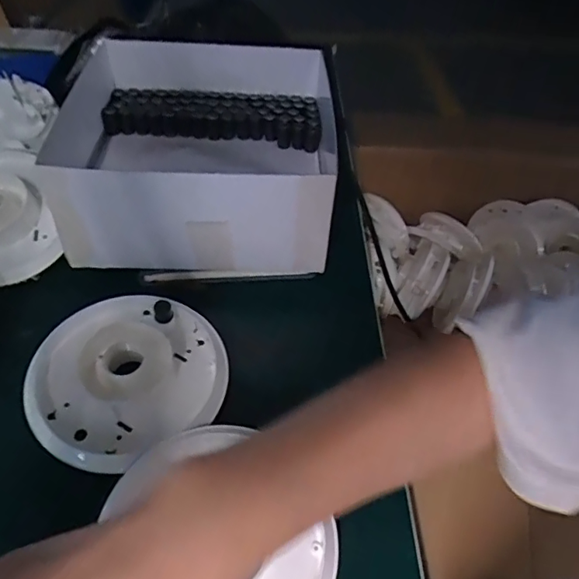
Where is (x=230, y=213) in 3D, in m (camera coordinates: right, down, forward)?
(-0.041, -0.053, 0.352)

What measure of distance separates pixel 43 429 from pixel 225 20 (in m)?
0.582

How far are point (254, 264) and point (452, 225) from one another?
51.1cm

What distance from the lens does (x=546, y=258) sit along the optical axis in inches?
33.89

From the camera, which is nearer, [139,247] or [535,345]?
[535,345]

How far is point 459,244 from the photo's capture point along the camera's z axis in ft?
2.657

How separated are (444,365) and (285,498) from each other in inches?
4.31

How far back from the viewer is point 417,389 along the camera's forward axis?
0.838 ft

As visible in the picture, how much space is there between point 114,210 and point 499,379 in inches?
10.48

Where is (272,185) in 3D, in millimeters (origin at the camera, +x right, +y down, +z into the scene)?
(-11, -67, 330)

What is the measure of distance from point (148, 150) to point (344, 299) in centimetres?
21.8

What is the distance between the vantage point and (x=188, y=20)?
0.639 meters

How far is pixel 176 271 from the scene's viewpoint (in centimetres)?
40.2

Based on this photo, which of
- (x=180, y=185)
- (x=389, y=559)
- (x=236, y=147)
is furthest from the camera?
(x=236, y=147)

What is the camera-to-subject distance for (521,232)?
0.887 meters

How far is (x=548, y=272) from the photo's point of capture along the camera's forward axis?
2.701 ft

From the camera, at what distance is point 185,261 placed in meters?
0.389

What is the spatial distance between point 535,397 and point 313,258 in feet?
0.654

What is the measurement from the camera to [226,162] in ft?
1.451

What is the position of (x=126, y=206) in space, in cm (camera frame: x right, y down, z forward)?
(-11.2, -5.7, 35.2)

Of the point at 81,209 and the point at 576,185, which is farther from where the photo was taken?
the point at 576,185

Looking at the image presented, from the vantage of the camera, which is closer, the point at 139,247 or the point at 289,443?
the point at 289,443

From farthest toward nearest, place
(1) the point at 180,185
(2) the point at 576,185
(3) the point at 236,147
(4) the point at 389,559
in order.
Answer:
(2) the point at 576,185 > (3) the point at 236,147 > (1) the point at 180,185 > (4) the point at 389,559
